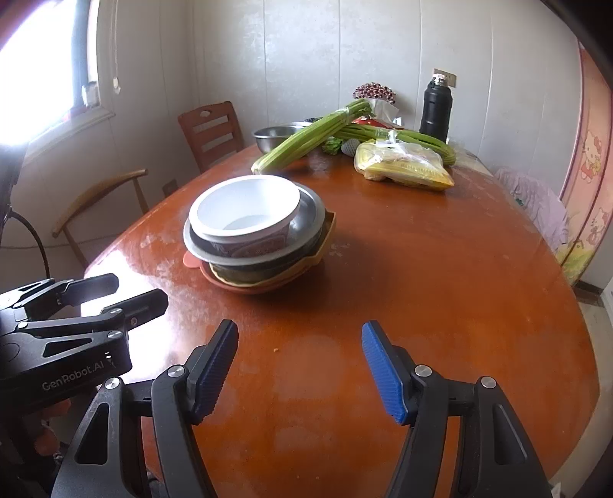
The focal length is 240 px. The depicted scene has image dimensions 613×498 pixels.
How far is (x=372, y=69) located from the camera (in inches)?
32.21

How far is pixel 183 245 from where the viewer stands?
0.308 m

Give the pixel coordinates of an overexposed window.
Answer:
(41, 72)

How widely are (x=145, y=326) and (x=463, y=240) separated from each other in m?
0.445

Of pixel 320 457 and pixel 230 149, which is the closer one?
pixel 320 457

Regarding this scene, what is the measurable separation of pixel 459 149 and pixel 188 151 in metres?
1.445

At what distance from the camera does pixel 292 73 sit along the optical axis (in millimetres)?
931

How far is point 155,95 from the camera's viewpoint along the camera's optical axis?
815 mm

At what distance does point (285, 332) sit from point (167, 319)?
5.01 inches

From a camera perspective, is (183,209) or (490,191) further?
(490,191)

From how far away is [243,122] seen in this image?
1.181 metres

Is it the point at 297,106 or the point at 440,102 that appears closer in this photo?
the point at 440,102

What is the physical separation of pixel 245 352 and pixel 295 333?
1.93 inches

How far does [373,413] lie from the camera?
15.0 cm

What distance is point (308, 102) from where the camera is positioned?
1.026 metres

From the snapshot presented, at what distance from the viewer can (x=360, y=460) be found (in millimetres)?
122

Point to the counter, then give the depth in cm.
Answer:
[383, 287], 24.5 cm

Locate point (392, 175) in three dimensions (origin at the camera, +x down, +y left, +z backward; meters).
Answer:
(-0.172, -0.178, -0.422)

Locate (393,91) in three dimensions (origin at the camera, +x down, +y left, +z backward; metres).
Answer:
(-0.829, -0.444, -0.866)
